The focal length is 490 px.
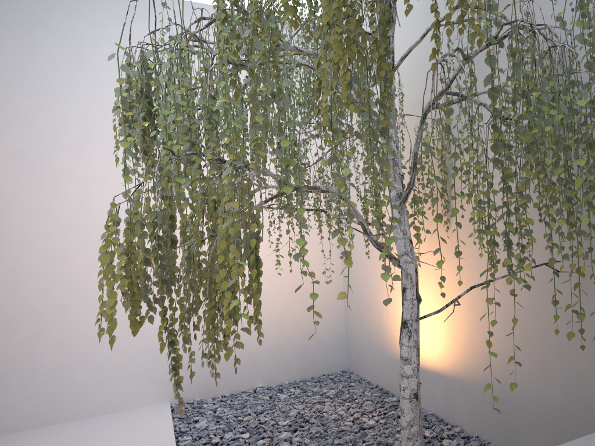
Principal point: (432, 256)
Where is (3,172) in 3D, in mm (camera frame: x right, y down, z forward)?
(-2978, -573, 3361)

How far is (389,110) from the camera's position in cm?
141

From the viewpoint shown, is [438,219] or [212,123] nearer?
[438,219]

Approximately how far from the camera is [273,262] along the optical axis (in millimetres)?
4262

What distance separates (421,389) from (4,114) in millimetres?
3471

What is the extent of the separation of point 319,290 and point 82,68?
246 cm

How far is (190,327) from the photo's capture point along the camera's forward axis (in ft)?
12.9

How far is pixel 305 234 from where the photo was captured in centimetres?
440

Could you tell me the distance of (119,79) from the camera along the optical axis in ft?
4.22

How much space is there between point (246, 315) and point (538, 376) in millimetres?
1488

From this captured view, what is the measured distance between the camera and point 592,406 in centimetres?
203

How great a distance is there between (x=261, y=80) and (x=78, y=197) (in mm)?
3090

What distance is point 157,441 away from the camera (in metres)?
3.00

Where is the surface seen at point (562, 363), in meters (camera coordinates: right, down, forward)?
(0.57, 0.48, 2.17)

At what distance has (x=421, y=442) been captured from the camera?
2245 mm

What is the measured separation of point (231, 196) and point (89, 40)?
3.37m

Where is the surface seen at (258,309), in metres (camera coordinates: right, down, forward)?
(-0.49, 0.15, 1.37)

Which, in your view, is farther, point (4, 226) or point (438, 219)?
point (4, 226)

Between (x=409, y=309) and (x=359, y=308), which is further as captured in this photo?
(x=359, y=308)

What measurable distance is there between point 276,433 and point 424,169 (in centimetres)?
229

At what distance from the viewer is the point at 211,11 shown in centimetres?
404

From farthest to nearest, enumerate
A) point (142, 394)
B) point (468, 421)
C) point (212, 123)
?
point (142, 394), point (468, 421), point (212, 123)

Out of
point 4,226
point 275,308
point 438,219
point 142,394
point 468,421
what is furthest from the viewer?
point 275,308
